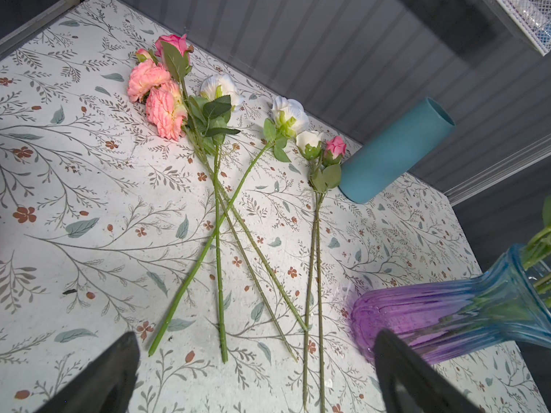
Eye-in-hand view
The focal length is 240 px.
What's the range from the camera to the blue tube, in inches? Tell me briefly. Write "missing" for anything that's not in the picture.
Close to 18.7 inches.
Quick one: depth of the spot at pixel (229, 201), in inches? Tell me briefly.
About 14.6 inches.
